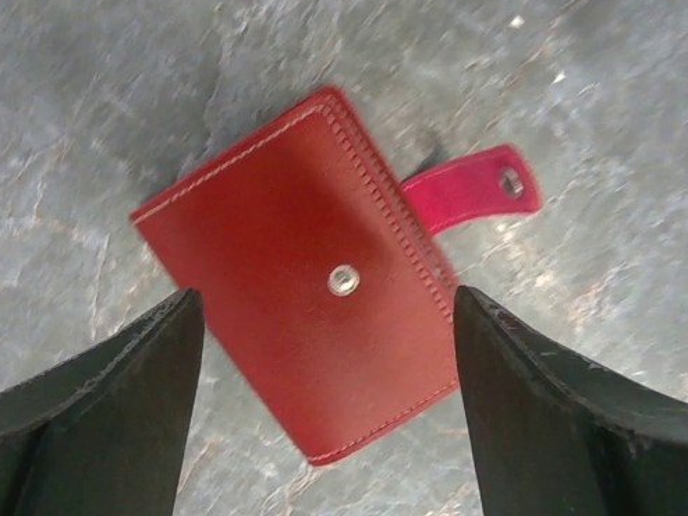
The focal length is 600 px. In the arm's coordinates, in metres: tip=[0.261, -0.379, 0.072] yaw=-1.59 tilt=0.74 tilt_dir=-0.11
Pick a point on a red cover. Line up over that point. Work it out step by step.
Red cover: at (288, 211)
Where the gripper would land: (317, 271)
Error right in the picture ≈ -0.008 m
Error up in the picture ≈ 0.019 m
Picture right, in the arm's axes = (cos(yaw), sin(yaw)) = (cos(-1.59), sin(-1.59)) = (-0.019, -1.000)
Picture up, in the arm's axes = (-sin(yaw), cos(yaw)) = (1.000, -0.019)
Move = error right · picture right + error up · picture up = -0.008 · (-0.019, -1.000) + 0.019 · (1.000, -0.019) = (0.019, 0.008) m
New position = tip + move = (0.261, -0.379) + (0.019, 0.008) = (0.280, -0.371) m
Length of the move = √(0.019² + 0.008²) = 0.021 m
Lined up before the move (within 0.02 m)? 0.021 ≥ 0.02, so no
